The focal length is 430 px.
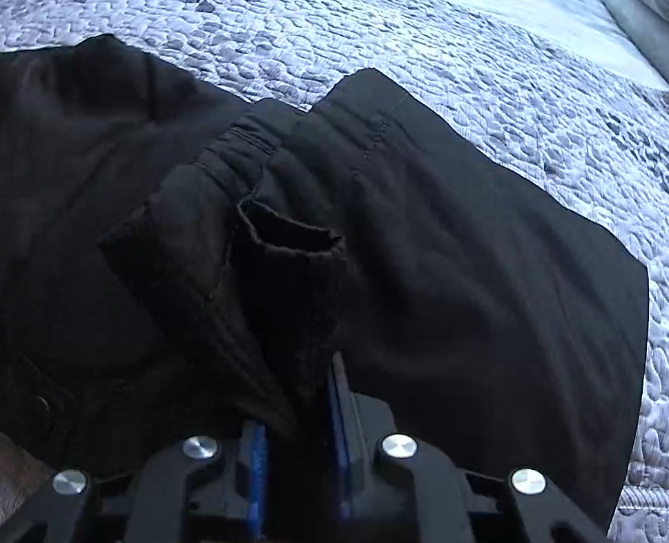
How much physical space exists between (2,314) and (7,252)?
0.033 meters

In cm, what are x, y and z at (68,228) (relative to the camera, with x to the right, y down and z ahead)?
(-13.2, -2.1, 18.0)

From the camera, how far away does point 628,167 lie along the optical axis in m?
0.401

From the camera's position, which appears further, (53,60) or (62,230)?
(53,60)

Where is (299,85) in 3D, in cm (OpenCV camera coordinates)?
(-2.8, -15.7, 33.2)

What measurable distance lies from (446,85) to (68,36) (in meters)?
0.390

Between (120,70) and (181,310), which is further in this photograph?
(120,70)

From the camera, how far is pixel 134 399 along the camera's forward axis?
153mm

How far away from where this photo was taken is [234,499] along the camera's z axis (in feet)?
0.222

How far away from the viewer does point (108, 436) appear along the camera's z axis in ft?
0.481

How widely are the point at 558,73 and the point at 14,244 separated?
644 mm

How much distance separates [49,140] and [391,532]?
10.01 inches

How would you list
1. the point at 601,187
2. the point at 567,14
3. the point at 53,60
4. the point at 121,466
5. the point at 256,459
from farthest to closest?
the point at 567,14, the point at 601,187, the point at 53,60, the point at 121,466, the point at 256,459

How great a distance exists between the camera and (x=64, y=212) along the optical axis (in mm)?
184

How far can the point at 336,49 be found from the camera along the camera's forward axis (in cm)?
38.5

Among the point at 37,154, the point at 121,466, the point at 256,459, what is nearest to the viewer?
the point at 256,459

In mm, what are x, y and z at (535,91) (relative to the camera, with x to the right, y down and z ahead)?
(248, -215, 439)

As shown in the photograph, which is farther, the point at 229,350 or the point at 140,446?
the point at 140,446

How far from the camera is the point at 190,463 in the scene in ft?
0.236

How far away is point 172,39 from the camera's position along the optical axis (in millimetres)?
339

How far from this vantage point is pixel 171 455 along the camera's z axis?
7.3 centimetres

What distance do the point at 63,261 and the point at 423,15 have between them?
1.793ft

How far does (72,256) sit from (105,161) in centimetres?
6.2
